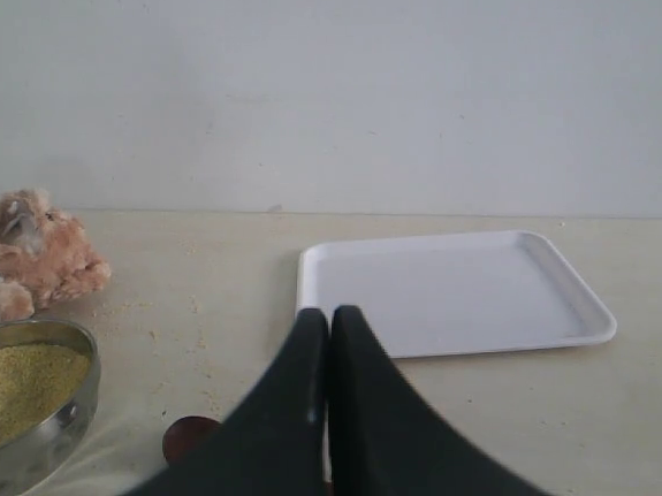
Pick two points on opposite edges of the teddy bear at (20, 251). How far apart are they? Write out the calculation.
Real size ~ 11.0 cm
Edges: (0, 198), (42, 308)
Size in the image = sqrt((42 - 0)**2 + (308 - 198)**2) = 118 px
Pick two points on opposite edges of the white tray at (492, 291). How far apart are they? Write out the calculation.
Real size ~ 26.4 cm
Edges: (297, 304), (587, 285)
Size in the image = sqrt((587 - 297)**2 + (304 - 285)**2) = 291 px
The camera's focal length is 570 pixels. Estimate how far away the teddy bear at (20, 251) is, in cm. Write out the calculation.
Distance = focal length * real size / size in the image = 570 * 11.0 / 118 = 53.1 cm
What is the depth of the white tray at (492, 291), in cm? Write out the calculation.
Distance = focal length * real size / size in the image = 570 * 26.4 / 291 = 51.7 cm
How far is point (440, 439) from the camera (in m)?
0.072
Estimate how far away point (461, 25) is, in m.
0.600
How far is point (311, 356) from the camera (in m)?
0.093
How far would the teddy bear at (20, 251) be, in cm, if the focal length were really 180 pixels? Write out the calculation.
Distance = focal length * real size / size in the image = 180 * 11.0 / 118 = 16.8 cm
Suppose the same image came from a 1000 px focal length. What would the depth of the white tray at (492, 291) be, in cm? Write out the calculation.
Distance = focal length * real size / size in the image = 1000 * 26.4 / 291 = 90.7 cm
